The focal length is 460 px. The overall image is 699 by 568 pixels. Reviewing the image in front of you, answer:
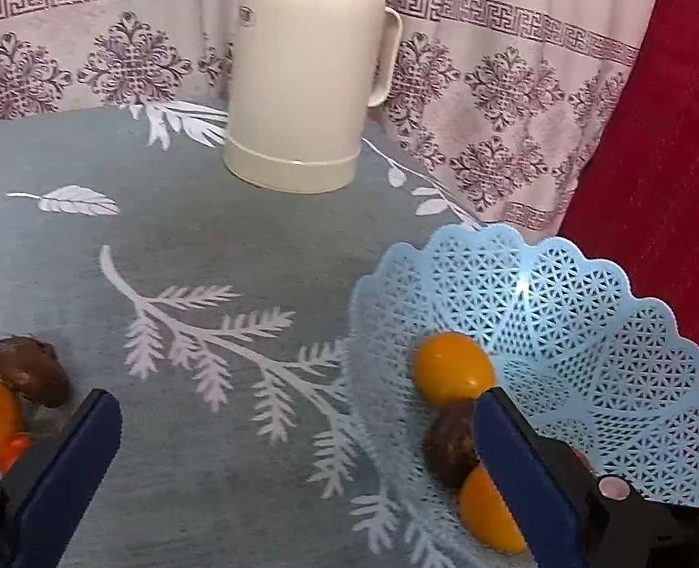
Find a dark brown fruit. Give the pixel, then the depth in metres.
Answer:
(449, 444), 0.184 metres

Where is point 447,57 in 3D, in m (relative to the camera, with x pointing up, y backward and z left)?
(0.370, -0.681, -0.170)

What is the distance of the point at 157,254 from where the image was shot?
0.914ft

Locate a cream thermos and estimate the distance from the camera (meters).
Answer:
[310,56], 0.315 meters

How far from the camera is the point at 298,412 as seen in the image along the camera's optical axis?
0.706 feet

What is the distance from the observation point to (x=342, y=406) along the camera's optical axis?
225 mm

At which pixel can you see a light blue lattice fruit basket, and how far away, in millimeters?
(611, 317), 260 millimeters

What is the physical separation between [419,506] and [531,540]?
0.08m

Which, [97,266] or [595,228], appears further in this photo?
[595,228]

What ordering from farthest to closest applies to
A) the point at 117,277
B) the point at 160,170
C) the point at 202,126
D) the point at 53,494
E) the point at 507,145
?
the point at 507,145 > the point at 202,126 > the point at 160,170 > the point at 117,277 > the point at 53,494

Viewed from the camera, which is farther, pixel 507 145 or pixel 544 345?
pixel 507 145

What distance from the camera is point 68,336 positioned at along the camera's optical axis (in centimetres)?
21.5

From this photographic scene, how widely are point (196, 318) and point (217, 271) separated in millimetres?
44

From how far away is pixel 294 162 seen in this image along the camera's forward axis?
363 millimetres

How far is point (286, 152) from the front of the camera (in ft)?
1.18

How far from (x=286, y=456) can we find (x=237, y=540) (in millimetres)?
46

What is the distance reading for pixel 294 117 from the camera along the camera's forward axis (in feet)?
1.12

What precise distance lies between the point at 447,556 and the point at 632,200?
3.247 ft

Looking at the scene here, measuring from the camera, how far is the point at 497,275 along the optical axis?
0.28 m

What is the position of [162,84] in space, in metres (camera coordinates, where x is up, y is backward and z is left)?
(0.250, -0.497, 0.228)
